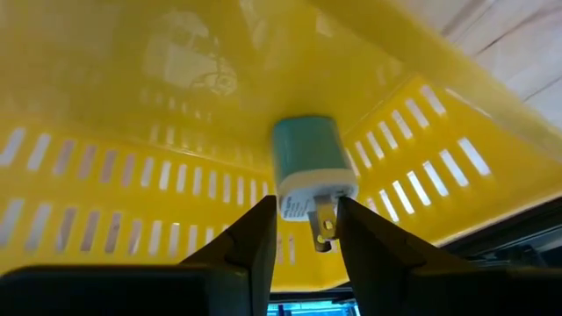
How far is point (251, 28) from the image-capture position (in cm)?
8.9

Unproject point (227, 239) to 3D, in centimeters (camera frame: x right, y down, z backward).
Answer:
(-1.3, 2.0, -7.0)

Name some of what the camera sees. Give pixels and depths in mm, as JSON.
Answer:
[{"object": "teal-and-white plug adapter", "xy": [306, 167], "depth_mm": 103}, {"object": "yellow tray", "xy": [104, 132], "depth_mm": 114}]

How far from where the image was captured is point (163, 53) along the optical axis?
9.1 centimetres

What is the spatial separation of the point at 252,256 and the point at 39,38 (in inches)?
3.46

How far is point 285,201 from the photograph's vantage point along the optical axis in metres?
0.106

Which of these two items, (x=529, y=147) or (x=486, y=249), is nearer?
(x=529, y=147)

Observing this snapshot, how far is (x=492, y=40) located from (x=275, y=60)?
0.081m

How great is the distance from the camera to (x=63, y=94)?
9.8 cm

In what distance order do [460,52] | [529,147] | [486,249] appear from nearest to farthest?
[529,147] → [460,52] → [486,249]

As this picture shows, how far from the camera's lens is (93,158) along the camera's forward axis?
0.108m

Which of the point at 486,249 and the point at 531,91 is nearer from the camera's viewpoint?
the point at 531,91

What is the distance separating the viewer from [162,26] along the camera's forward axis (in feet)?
0.278

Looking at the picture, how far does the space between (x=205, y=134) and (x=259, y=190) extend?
0.129ft

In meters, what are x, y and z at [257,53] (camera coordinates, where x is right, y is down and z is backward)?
(-0.008, -0.036, -0.096)

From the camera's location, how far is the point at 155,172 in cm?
11.9

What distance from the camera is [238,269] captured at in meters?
0.057
